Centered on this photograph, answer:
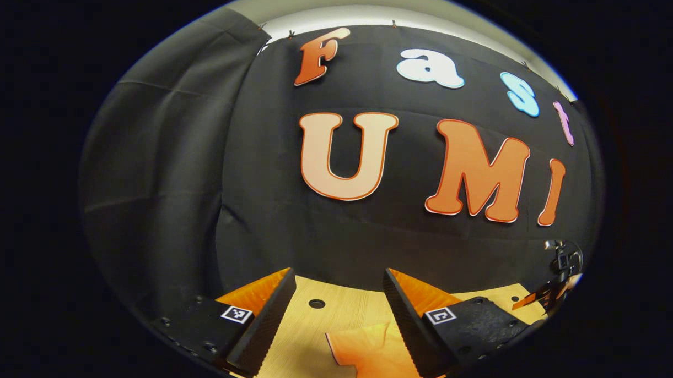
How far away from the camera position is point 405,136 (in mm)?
471

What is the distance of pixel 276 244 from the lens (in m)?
0.65

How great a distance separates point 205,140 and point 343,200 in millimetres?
569

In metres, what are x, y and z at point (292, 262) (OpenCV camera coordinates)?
(-0.187, 0.346, 0.663)

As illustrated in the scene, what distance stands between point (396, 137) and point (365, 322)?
0.65m

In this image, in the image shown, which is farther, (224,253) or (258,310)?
(224,253)

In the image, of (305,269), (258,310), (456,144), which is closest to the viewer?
(258,310)

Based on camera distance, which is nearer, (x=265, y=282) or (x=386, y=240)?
(x=265, y=282)

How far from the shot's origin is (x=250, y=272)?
2.028 ft

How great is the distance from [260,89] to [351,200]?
0.65 metres

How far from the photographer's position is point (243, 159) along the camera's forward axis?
600 mm

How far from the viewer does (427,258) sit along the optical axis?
473 millimetres

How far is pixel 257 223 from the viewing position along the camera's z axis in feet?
2.04

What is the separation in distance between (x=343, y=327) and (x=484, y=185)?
2.096 ft

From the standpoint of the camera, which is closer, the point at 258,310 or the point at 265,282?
the point at 258,310

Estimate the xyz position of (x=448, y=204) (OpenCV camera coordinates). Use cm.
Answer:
(32.5, 4.8, 43.8)

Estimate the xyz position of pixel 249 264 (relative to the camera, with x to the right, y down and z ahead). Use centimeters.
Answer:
(-37.5, 36.2, 62.0)

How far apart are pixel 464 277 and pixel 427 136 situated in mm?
592

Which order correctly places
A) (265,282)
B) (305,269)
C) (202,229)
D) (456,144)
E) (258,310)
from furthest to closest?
(305,269), (202,229), (456,144), (265,282), (258,310)

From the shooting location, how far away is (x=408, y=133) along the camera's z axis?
467mm

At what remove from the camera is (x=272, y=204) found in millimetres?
637

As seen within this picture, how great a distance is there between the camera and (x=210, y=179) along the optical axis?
0.55 metres

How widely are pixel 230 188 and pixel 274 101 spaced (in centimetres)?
43.5
